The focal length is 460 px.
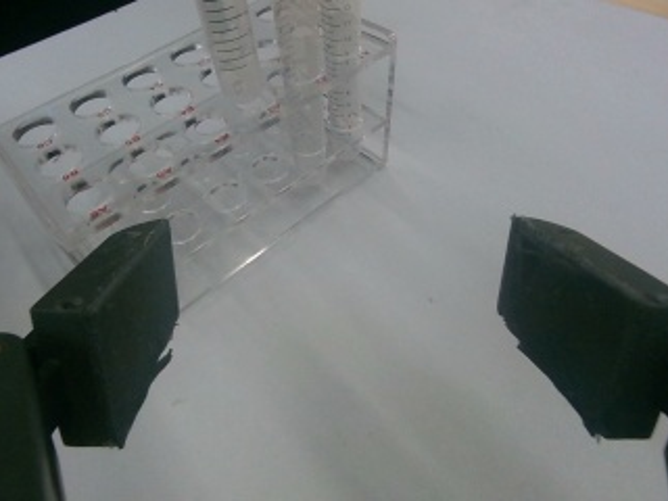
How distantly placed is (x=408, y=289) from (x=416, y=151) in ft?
0.295

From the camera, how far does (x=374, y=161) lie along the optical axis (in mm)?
248

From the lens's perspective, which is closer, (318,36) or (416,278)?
(318,36)

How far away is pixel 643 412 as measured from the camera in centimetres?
7.5

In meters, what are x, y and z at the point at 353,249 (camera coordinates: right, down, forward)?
(0.009, -0.001, 0.216)

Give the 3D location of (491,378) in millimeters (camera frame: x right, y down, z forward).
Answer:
(60, 49, 177)

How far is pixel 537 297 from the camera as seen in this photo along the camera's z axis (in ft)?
0.295

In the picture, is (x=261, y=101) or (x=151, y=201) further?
(x=261, y=101)

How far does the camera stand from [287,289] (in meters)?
0.204

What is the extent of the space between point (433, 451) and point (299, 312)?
0.248 ft

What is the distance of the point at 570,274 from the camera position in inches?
3.19

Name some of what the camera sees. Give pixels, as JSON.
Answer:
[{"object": "clear rack", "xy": [178, 178]}]

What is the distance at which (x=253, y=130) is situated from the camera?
0.168 meters

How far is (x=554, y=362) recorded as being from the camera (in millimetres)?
86

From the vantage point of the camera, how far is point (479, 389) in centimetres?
17.5

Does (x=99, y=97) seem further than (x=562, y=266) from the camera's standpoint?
Yes

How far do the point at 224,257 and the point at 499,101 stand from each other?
0.189m

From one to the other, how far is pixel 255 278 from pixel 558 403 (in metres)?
0.131
